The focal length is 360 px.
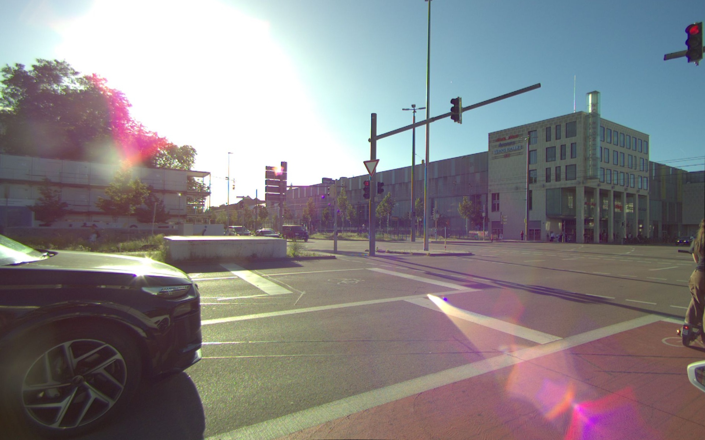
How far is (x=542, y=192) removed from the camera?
6486 centimetres

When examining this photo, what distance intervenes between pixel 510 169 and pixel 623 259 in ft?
189

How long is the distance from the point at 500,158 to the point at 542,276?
67144 mm

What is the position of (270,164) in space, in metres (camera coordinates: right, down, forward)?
(-7.68, -5.11, 32.78)

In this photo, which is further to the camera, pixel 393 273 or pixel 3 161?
pixel 3 161

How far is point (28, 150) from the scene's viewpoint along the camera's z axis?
44360mm

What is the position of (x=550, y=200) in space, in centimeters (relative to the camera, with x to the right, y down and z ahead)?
(3449, -385, 6365)

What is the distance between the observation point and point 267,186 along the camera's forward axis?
107ft

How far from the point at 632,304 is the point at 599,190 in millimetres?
77079

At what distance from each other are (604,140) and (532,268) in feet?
221

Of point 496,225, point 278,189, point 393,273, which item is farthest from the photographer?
point 496,225

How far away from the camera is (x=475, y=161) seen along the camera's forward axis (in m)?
76.5

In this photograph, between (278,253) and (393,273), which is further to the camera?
(278,253)

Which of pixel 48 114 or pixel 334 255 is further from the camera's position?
pixel 48 114

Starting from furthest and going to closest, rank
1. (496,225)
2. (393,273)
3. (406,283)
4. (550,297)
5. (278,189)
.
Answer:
(496,225)
(278,189)
(393,273)
(406,283)
(550,297)

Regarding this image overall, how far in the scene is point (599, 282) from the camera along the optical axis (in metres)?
9.32

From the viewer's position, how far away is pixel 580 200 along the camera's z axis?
6032 centimetres

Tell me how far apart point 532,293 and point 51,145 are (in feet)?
181

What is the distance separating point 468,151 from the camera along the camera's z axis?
256 ft

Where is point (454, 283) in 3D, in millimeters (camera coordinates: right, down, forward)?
(2368, 1396, 8622)

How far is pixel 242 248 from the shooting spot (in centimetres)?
1285

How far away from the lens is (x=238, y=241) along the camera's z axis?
503 inches

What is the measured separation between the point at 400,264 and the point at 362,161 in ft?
19.9
